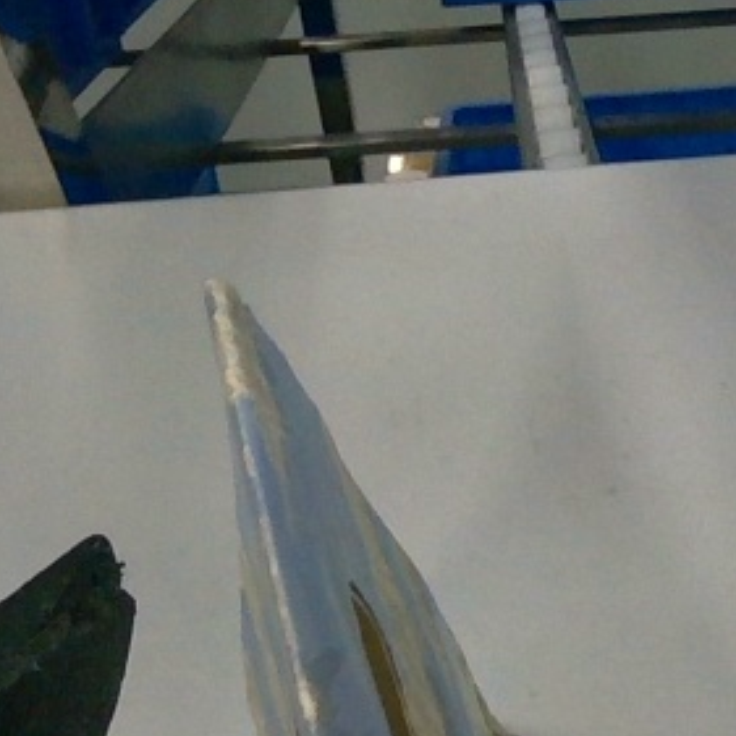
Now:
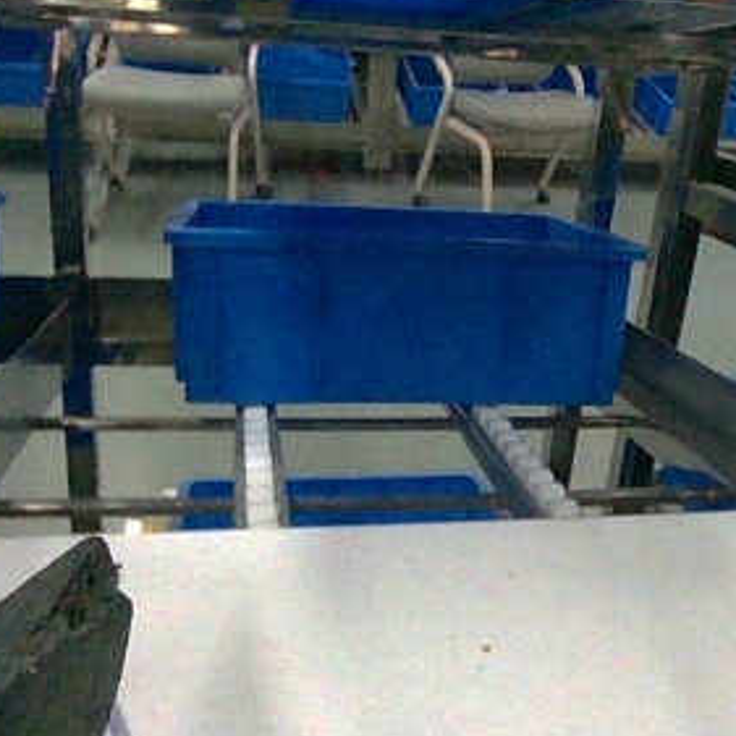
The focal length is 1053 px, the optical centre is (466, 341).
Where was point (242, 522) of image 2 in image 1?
[533, 157]
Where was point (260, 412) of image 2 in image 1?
[537, 12]
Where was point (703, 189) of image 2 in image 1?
out of view
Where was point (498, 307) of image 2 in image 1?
out of view
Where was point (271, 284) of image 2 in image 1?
out of view
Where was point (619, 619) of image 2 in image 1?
out of view
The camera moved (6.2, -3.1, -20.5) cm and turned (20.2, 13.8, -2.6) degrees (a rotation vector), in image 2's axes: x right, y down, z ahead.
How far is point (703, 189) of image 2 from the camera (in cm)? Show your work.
In image 1: out of view, so can't triangulate
Depth: about 128.1 cm
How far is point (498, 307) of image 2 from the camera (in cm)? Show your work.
In image 1: out of view, so can't triangulate
Depth: about 106.0 cm
